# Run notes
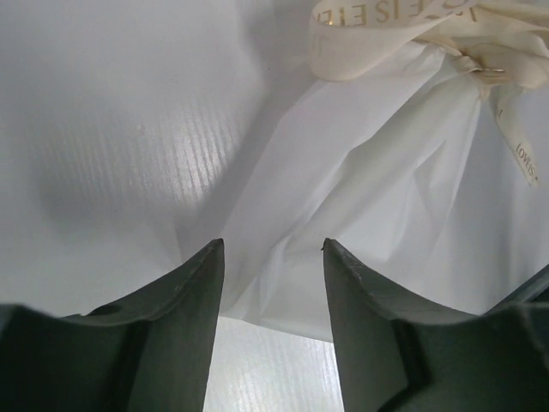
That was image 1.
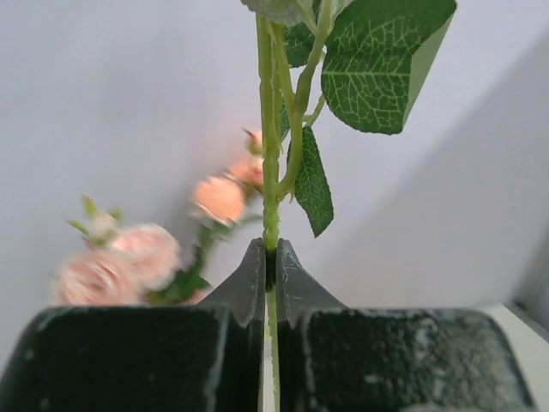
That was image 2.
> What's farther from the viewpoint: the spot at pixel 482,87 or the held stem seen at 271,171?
The spot at pixel 482,87 lies farther out.
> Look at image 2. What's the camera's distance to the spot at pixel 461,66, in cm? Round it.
The spot at pixel 461,66 sits about 52cm away.
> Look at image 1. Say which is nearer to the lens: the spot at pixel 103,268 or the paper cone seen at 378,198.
That's the spot at pixel 103,268.
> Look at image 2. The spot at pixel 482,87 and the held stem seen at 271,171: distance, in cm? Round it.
About 58cm apart.
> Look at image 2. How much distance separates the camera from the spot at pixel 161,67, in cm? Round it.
41cm or so.
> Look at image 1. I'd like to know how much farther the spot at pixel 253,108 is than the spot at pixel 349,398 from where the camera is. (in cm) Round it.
8cm behind.
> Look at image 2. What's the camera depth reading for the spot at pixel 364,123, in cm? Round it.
About 9cm from the camera.
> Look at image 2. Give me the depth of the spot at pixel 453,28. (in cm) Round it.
Depth: 49cm.
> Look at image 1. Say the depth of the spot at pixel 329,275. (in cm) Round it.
That's 13cm.
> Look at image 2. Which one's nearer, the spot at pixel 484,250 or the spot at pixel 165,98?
The closer one is the spot at pixel 165,98.
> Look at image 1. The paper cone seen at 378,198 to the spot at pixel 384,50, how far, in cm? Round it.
Roughly 9cm in a straight line.
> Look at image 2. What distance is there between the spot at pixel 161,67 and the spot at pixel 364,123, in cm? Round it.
Estimated: 38cm.
